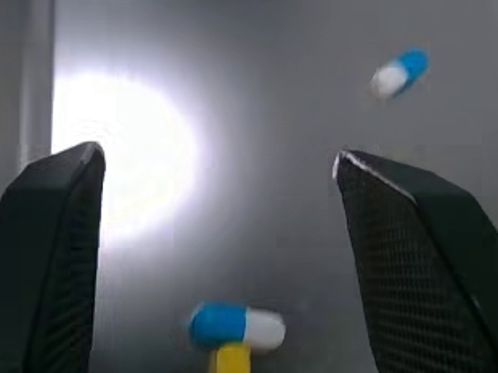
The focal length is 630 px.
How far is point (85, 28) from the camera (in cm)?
17.8
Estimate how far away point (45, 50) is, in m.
0.170
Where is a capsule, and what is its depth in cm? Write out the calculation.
Pixel: (217, 323)
Edges: (190, 324), (284, 330)
Apparent size = √((284 − 190)² + (330 − 324)²) = 94 px
True size ≈ 2.3 cm
Distance = focal length × true size ÷ apparent size = 630 × 2.3 ÷ 94 = 15.4 cm
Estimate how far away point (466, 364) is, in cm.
6.3
